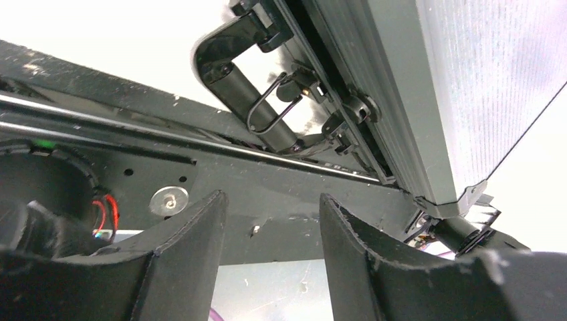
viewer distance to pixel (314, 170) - 32.2 cm
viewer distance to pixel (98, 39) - 16.5 cm
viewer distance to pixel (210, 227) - 11.3 cm
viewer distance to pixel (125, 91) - 19.9 cm
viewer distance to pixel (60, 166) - 16.4 cm
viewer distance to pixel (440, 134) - 16.5 cm
